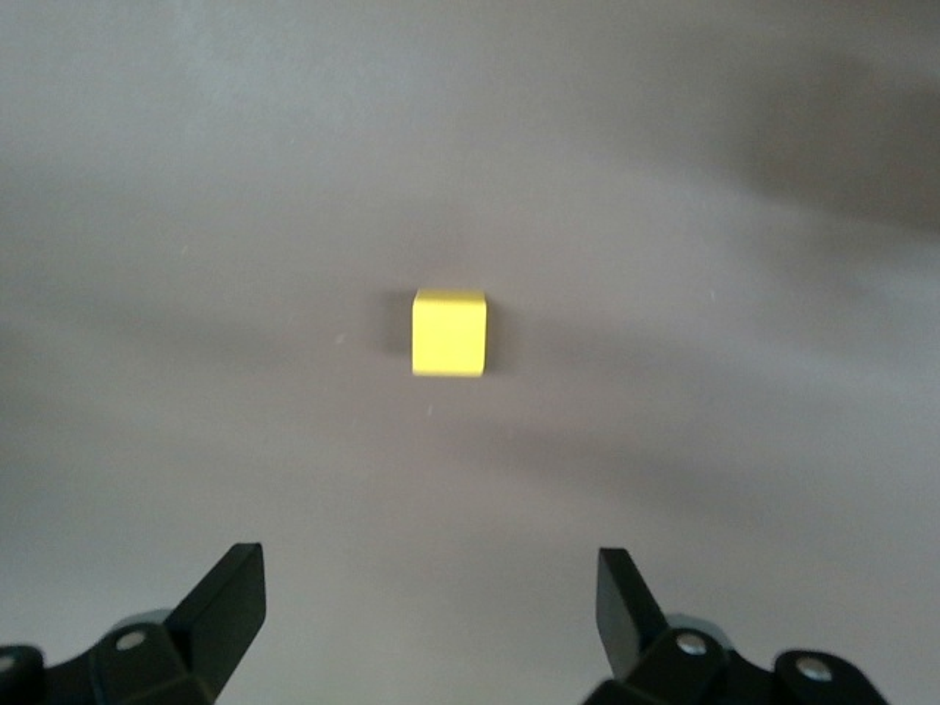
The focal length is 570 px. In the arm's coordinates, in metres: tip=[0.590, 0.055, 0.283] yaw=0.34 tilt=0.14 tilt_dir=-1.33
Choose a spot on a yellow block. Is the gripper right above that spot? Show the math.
Yellow block: at (448, 319)
Spot straight below the gripper: (459, 356)
Gap right in the picture ≈ -0.007 m
Gap up in the picture ≈ 0.026 m
Picture right, in the arm's axes = (cos(yaw), sin(yaw)) = (cos(0.34), sin(0.34)) = (0.943, 0.333)
Picture up, in the arm's axes = (-sin(yaw), cos(yaw)) = (-0.333, 0.943)
Move = gap right × picture right + gap up × picture up = -0.007 × (0.943, 0.333) + 0.026 × (-0.333, 0.943) = (-0.015, 0.022) m
New position = tip + move = (0.590, 0.055) + (-0.015, 0.022) = (0.575, 0.077) m
Length of the move = √((-0.015)² + 0.022²) = 0.027 m
Lined up (within 0.02 m)? 0.027 ≥ 0.02, so no
